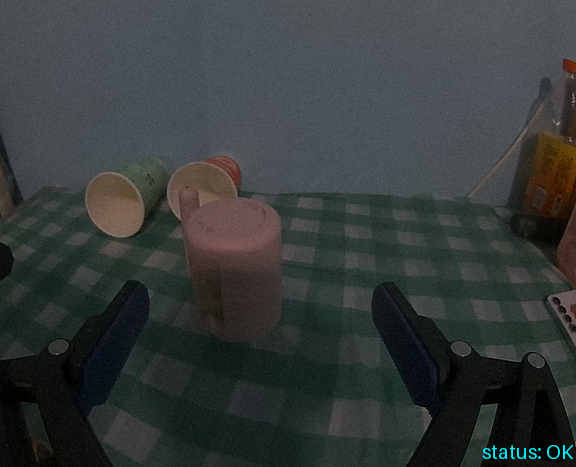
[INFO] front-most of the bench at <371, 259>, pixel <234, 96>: The bench at <371, 259>.
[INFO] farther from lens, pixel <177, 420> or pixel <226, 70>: Pixel <226, 70>.
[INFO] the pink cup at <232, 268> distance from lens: 18.8 cm.
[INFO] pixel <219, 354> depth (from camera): 21.7 cm.
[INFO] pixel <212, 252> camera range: 18.3 cm.
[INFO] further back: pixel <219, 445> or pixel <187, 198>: Pixel <187, 198>.
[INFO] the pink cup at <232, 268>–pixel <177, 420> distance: 11.5 cm.
